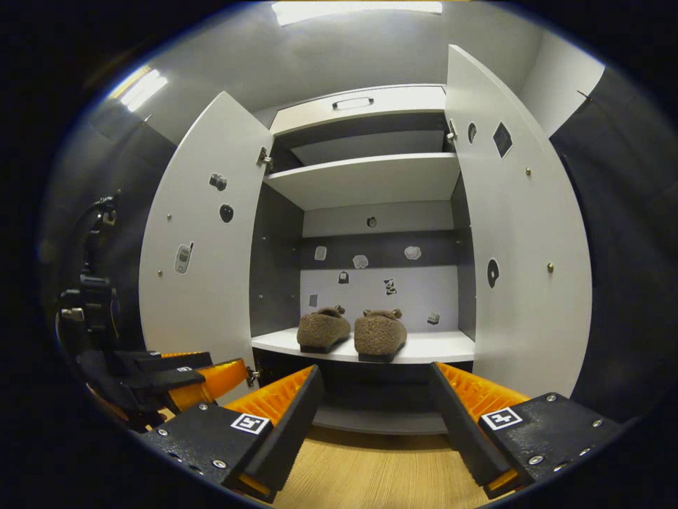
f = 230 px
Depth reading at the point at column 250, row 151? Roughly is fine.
approximately 18 inches
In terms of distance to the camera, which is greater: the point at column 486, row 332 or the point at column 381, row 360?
the point at column 381, row 360
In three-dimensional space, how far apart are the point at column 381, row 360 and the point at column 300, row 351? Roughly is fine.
approximately 6 inches
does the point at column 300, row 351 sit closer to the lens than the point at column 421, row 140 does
yep
